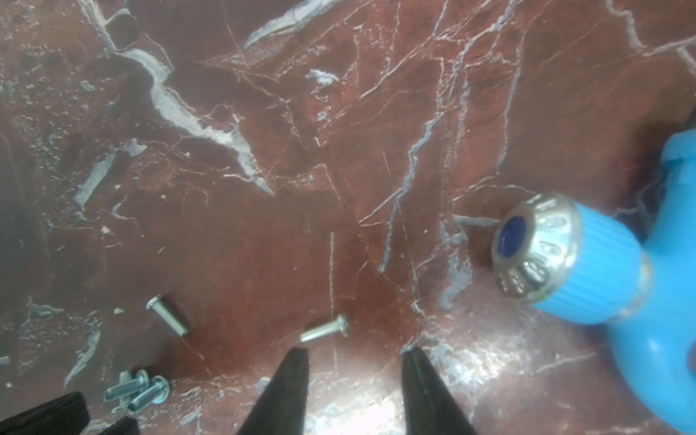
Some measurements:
Relative to the camera, the spot at column 201, row 36 sits at a depth of 15 centimetres.
The camera depth at the blue plastic tap at column 653, row 267 is 9 centimetres.
Along the camera's viewing axis, the spot at column 246, row 266 is 14 centimetres out.
